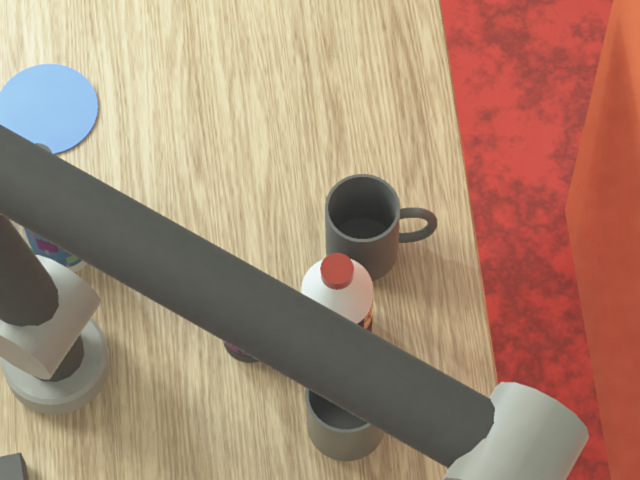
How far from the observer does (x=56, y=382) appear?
1.873 meters

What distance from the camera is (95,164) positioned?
2.005 metres

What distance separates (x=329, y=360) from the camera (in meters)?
1.442

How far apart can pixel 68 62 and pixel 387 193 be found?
381 millimetres

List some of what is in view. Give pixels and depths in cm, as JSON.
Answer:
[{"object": "coaster", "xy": [49, 106], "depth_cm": 202.8}]

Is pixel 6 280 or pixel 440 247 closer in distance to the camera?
pixel 6 280

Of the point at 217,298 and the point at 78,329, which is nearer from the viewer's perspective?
the point at 217,298

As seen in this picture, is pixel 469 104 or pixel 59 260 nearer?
pixel 59 260

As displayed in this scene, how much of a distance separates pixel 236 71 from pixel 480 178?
0.866 metres

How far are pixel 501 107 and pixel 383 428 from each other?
1.498 meters

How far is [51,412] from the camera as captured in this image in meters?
1.888

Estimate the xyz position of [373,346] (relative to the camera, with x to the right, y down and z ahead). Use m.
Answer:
(0.038, 0.077, 1.448)

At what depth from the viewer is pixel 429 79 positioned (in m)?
2.040

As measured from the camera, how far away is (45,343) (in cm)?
176.6

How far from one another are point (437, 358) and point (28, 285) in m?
0.415

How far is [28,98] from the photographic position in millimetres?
2032

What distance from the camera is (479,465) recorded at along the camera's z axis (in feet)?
4.631

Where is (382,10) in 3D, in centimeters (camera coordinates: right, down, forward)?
(6.4, -23.6, 207.3)
